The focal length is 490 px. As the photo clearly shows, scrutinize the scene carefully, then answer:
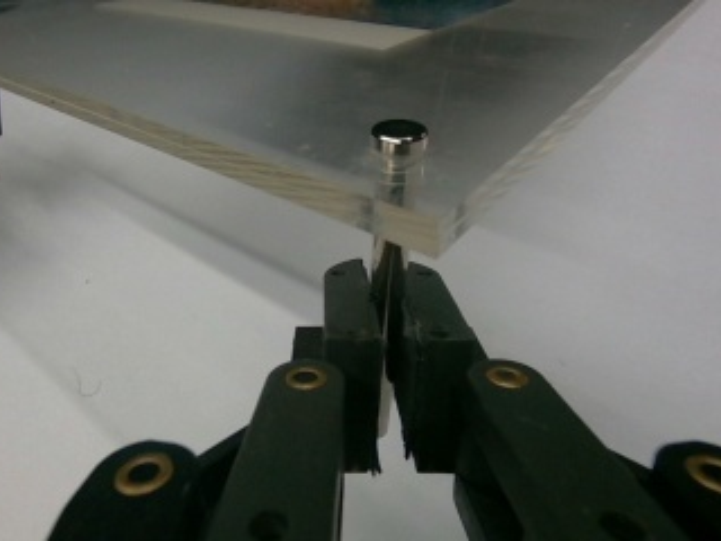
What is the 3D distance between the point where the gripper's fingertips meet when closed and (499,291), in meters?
0.07

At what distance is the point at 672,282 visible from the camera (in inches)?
6.28

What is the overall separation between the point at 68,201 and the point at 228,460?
23.0 cm

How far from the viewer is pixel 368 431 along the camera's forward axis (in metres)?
0.08

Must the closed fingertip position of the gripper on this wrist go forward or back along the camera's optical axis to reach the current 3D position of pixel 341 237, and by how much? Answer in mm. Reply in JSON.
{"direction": "forward", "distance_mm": 82}

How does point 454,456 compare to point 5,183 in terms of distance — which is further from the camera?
point 5,183

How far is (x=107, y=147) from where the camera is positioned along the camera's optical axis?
0.27m

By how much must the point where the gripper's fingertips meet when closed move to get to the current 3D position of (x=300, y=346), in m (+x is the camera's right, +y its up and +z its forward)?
(-0.013, -0.007, -0.026)

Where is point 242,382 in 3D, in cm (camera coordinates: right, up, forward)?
(-3.9, -3.7, 16.0)

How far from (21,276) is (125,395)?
95 mm

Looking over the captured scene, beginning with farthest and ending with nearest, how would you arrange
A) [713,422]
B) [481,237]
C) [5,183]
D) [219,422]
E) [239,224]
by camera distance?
[5,183] → [239,224] → [481,237] → [219,422] → [713,422]

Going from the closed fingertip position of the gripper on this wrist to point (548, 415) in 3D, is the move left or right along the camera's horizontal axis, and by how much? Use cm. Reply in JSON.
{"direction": "right", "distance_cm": 2.0}

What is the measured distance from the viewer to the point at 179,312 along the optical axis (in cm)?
18.4

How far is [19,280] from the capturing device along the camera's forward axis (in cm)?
20.9

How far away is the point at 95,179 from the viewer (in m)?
0.25

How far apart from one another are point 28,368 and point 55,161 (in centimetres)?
14.5

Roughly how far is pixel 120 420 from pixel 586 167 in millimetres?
195

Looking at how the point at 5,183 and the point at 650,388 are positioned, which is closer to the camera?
the point at 650,388

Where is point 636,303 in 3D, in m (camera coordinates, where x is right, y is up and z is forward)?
(0.086, -0.010, 0.157)

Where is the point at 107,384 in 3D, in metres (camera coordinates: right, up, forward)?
(-0.089, -0.040, 0.167)

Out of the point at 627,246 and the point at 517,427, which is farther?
the point at 627,246

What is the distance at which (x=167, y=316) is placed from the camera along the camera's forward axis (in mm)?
183

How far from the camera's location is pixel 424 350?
0.07 m

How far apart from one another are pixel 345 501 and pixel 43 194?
22.6cm

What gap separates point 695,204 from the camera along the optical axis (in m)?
0.18

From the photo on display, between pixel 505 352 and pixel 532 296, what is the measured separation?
0.02m

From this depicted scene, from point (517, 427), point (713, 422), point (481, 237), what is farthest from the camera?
point (481, 237)
